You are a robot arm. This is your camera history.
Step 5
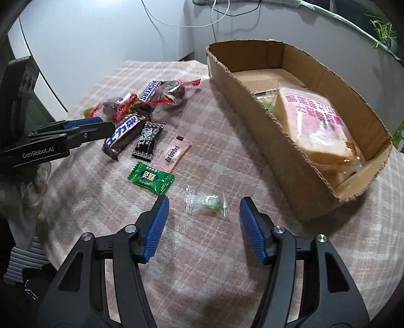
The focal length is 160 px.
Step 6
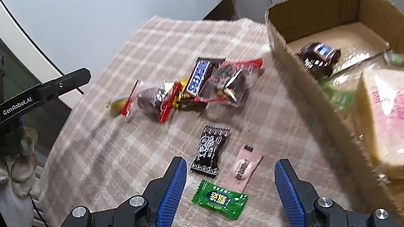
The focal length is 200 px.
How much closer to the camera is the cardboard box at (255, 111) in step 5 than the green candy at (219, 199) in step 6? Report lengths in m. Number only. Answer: 0.047
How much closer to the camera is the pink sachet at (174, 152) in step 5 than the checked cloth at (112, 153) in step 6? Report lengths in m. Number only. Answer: 0.070
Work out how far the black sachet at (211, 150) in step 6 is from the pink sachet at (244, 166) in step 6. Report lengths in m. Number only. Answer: 0.036
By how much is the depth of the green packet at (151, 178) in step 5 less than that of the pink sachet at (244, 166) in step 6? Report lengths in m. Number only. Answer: 0.032
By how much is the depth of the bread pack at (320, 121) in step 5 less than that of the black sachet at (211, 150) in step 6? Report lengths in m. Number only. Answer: 0.079
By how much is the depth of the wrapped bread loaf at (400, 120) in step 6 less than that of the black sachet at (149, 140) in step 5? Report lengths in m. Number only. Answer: 0.051
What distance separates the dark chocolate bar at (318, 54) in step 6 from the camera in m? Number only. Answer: 0.171
